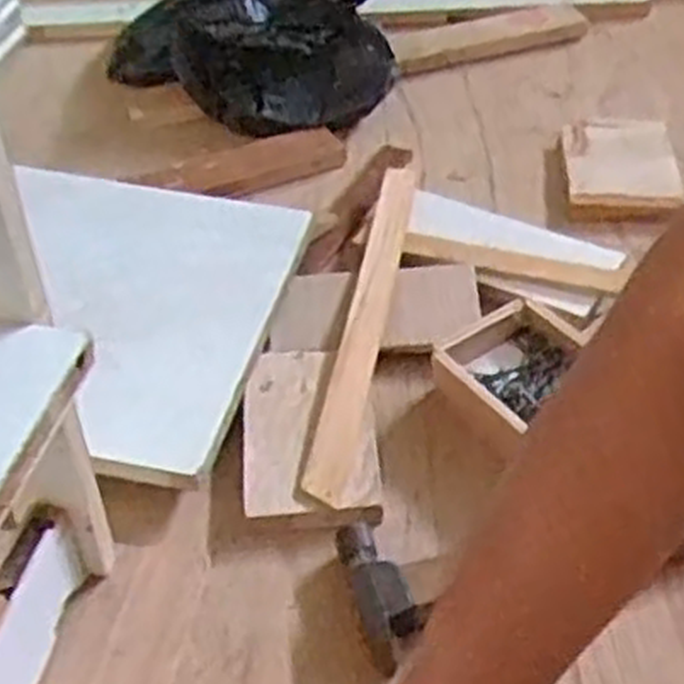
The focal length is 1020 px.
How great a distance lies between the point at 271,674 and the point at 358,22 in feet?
2.25

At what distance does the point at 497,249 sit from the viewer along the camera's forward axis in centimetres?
81.8

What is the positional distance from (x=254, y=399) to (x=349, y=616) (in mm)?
181

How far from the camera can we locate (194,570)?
62.8cm

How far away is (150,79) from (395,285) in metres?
0.45

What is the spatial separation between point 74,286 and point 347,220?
0.25 metres

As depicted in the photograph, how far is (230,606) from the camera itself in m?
0.61

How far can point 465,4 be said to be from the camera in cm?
115.0

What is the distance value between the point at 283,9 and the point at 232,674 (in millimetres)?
680

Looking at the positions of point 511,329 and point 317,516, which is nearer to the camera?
point 317,516

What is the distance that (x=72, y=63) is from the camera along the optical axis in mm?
1148

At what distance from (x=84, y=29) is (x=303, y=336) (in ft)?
2.02

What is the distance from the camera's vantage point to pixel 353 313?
767 millimetres

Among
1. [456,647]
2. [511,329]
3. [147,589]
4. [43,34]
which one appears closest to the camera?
[456,647]

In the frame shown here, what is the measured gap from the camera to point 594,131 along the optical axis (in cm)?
95.8

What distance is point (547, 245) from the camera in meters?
0.82

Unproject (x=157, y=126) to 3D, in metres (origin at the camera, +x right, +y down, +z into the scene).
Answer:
(-0.183, -0.214, 1.018)

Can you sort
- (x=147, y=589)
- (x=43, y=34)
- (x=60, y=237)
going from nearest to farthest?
(x=147, y=589) → (x=60, y=237) → (x=43, y=34)

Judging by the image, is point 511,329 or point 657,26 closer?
point 511,329

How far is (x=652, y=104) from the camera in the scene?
3.289 ft

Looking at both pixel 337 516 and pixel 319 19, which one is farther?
pixel 319 19

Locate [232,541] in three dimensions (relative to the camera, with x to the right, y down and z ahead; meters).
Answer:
(-0.068, 0.125, 0.643)

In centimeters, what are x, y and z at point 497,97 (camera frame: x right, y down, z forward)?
(15.7, -24.7, 103.0)
